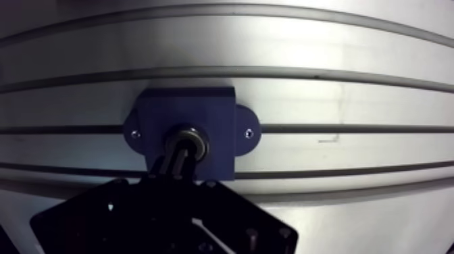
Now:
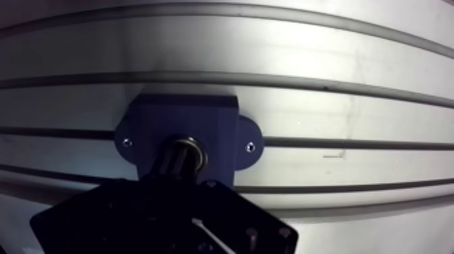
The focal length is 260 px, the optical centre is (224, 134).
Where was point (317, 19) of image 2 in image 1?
[305, 13]
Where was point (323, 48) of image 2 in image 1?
[312, 40]
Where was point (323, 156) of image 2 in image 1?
[318, 141]
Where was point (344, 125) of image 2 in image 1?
[336, 111]
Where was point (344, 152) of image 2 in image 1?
[338, 136]
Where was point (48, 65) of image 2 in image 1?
[59, 67]
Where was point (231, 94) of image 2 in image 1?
[229, 85]
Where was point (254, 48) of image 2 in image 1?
[248, 42]
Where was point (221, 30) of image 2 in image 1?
[217, 28]
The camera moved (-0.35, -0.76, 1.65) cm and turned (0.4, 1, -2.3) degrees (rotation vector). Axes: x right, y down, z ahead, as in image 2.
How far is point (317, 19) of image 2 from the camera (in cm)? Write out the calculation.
Same point in image 1: (305, 13)
Lens distortion: too large to triangulate
Depth by eye ≈ 16.6 cm
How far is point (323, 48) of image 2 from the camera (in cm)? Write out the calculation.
Same point in image 1: (312, 40)
Lens distortion: too large to triangulate
Depth by eye ≈ 17.2 cm
